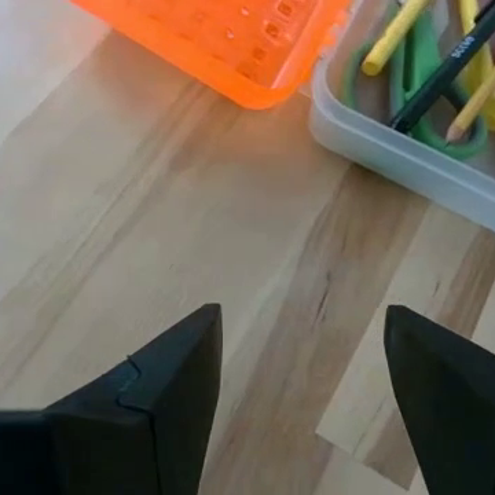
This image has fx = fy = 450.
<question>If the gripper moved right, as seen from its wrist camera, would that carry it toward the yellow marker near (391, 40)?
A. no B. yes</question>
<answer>B. yes</answer>
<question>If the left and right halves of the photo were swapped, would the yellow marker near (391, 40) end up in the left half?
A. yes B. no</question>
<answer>A. yes</answer>
